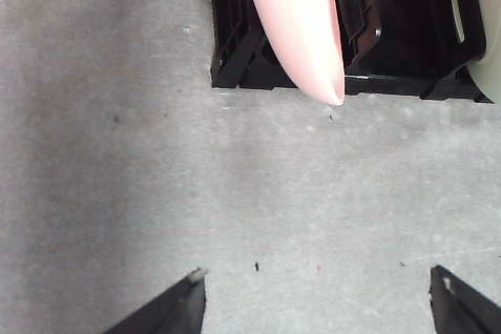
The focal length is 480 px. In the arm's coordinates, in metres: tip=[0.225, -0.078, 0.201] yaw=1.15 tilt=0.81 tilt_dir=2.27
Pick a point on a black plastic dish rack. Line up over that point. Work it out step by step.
Black plastic dish rack: pixel (402, 46)
Going straight down, the gripper lands at: (193, 320)
Error right in the picture ≈ 0.143 m
Error up in the picture ≈ 0.209 m
Picture right, in the arm's axes = (cos(yaw), sin(yaw)) = (cos(1.15), sin(1.15)) = (0.408, 0.913)
Picture up, in the arm's axes = (-sin(yaw), cos(yaw)) = (-0.913, 0.408)
Move = error right · picture right + error up · picture up = 0.143 · (0.408, 0.913) + 0.209 · (-0.913, 0.408) = (-0.132, 0.216) m
New position = tip + move = (0.225, -0.078) + (-0.132, 0.216) = (0.093, 0.138) m
Length of the move = √((-0.132)² + 0.216²) = 0.253 m
Lined up before the move (within 0.02 m)? 0.253 ≥ 0.02, so no
